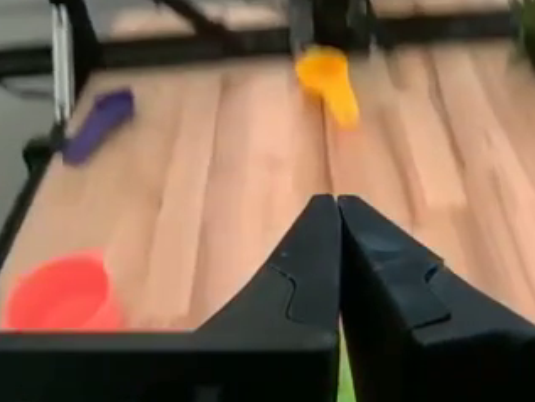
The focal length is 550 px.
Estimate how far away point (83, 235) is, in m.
0.564
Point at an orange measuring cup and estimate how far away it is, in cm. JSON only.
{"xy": [323, 61], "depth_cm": 73.4}
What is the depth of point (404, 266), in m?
0.075
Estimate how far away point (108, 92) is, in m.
0.743
